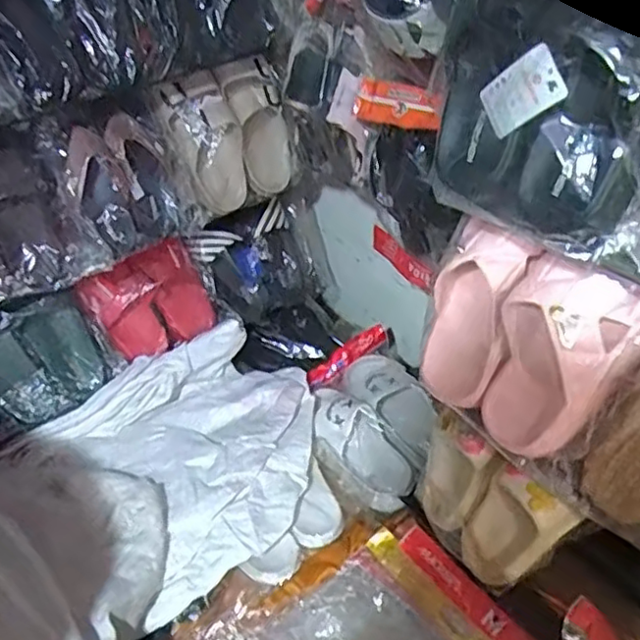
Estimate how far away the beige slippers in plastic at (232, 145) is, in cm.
103.8
